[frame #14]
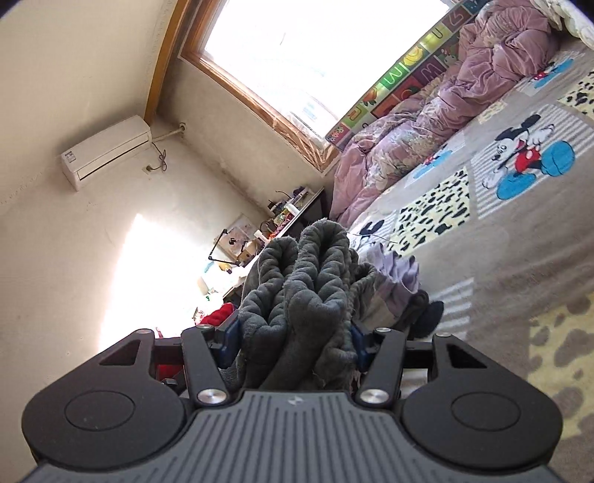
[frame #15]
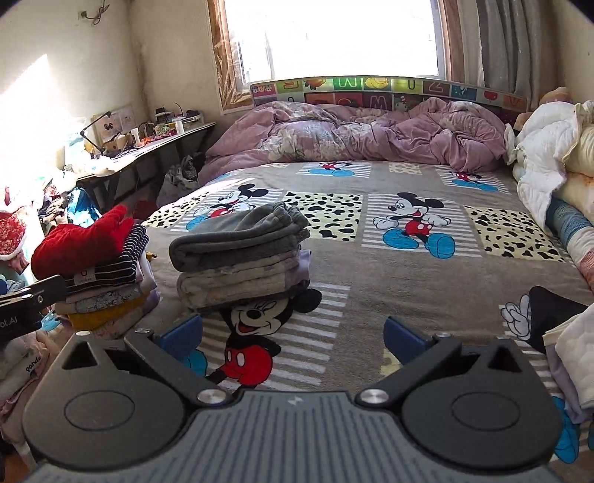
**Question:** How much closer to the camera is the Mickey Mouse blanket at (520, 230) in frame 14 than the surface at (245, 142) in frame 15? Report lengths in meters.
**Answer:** 1.125 m

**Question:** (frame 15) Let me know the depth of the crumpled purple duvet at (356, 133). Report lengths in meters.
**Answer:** ~1.221 m

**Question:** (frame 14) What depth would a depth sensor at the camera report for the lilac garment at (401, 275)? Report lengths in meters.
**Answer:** ~0.362 m

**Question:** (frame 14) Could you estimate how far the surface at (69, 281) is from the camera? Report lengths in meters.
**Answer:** ~1.371 m

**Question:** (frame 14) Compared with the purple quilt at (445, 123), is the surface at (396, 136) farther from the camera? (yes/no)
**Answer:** Yes

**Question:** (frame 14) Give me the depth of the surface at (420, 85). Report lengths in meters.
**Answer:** ~1.156 m

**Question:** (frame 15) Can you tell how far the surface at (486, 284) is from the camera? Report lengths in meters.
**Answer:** ~0.469 m

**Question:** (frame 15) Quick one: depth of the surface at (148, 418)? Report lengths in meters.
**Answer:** ~0.044 m

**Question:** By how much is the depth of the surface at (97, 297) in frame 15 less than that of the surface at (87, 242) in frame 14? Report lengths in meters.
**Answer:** 1.127 m

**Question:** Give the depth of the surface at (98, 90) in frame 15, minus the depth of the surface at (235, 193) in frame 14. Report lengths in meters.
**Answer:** -1.038 m

